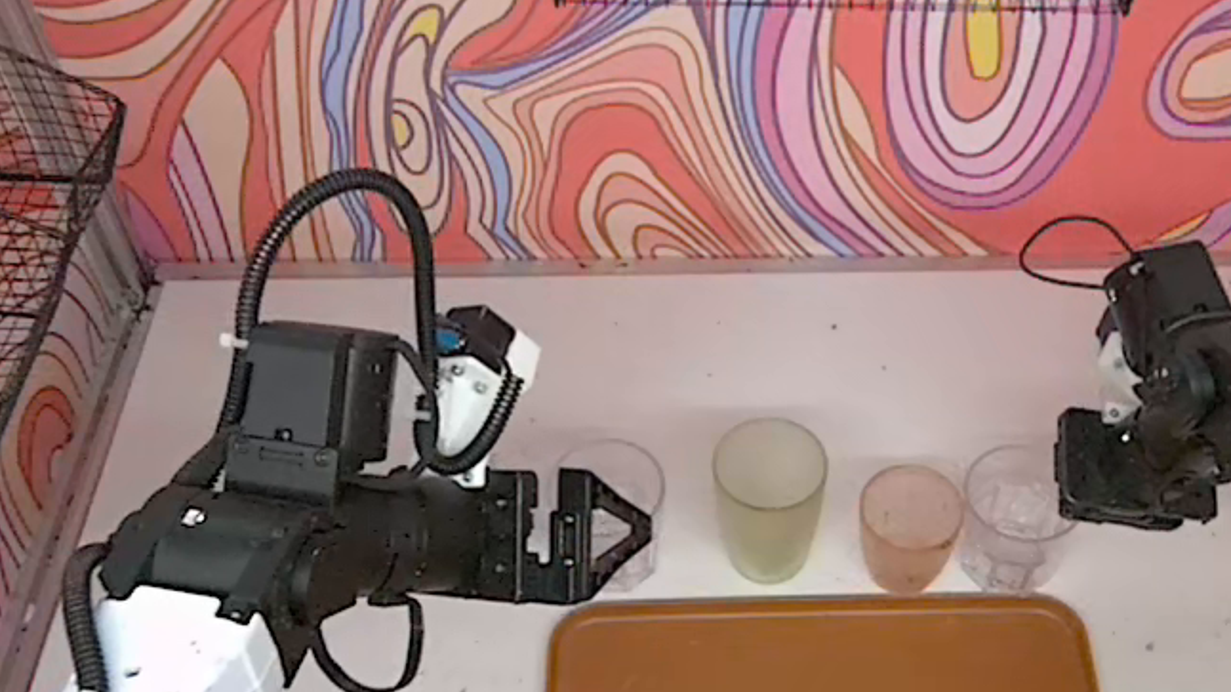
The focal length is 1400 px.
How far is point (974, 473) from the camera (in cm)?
98.4
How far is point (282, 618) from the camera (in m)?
0.55
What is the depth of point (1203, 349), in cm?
73.2
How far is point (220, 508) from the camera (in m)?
0.56
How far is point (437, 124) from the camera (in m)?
1.16
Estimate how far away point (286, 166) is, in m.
1.19
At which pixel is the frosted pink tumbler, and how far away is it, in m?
(909, 515), 1.018 m
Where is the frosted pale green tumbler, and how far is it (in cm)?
(770, 468), 96.3 cm
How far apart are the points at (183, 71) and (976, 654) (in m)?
0.76
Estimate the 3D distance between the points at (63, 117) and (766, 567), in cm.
54.9
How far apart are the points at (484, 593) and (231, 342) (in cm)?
17.5
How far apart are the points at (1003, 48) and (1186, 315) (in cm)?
39.6
